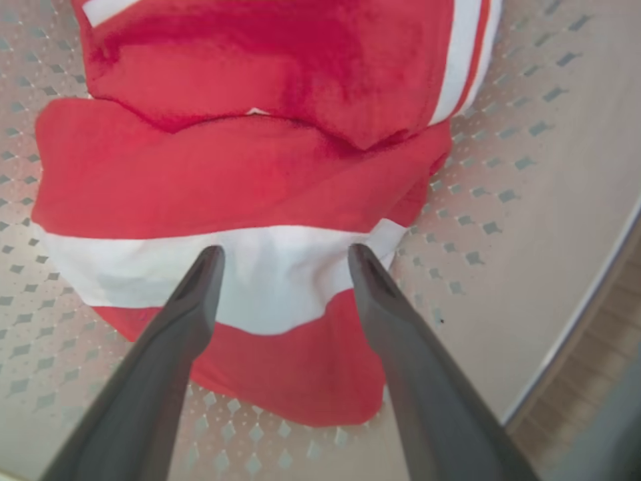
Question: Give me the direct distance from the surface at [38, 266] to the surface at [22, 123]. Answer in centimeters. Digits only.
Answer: 7.9

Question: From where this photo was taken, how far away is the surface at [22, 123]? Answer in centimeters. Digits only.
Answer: 15.9

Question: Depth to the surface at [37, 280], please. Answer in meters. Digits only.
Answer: 0.161

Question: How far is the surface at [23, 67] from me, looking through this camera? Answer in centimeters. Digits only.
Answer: 14.8

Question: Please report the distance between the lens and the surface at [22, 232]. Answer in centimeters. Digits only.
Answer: 16.7

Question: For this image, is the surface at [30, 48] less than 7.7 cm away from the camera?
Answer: No.

